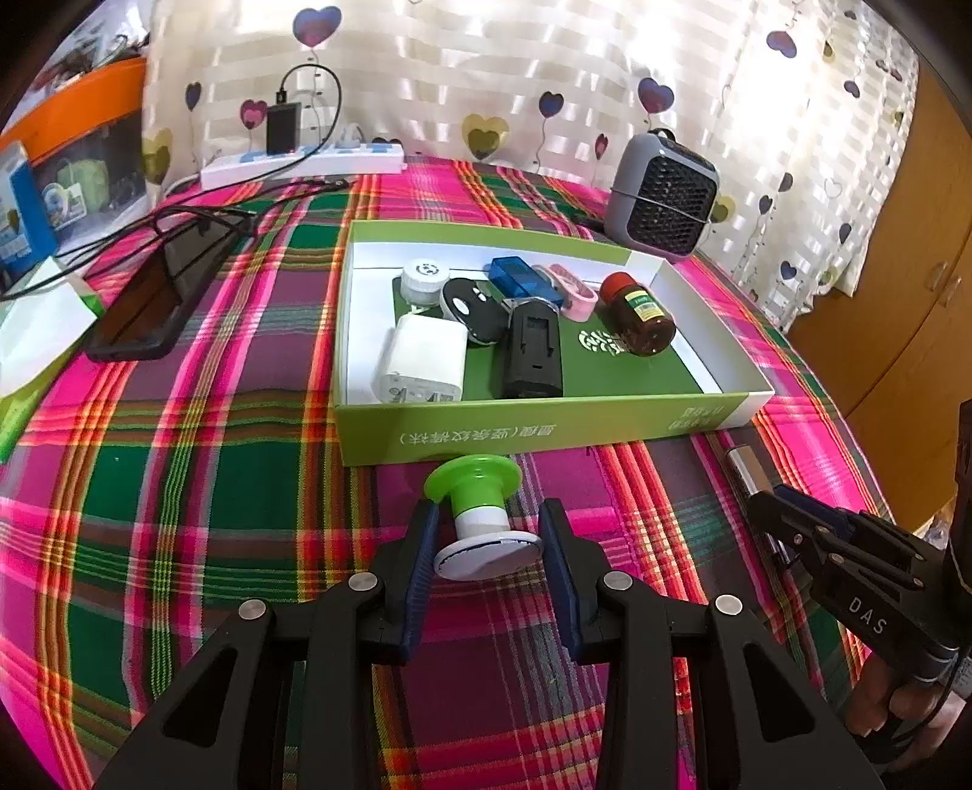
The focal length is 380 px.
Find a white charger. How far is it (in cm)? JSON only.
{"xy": [423, 366], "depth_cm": 14.6}
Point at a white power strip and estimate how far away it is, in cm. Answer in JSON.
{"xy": [356, 157], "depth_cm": 33.8}
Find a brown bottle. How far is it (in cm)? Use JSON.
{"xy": [646, 327], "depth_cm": 20.4}
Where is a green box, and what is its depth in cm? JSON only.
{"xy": [376, 431], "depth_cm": 12.1}
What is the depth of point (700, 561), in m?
0.141
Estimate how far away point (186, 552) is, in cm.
9.7
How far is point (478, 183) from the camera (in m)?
0.395
